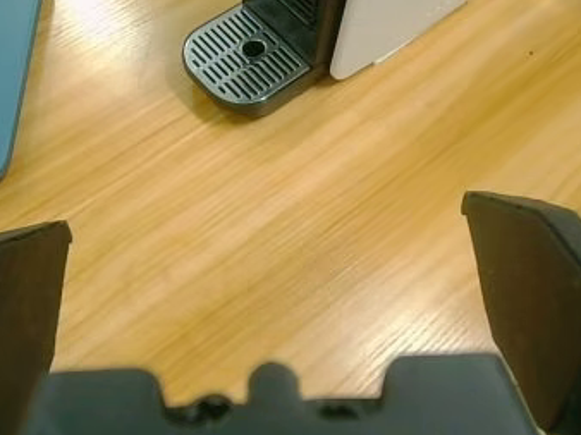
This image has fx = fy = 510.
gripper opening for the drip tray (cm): 8.8
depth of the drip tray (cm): 39.0
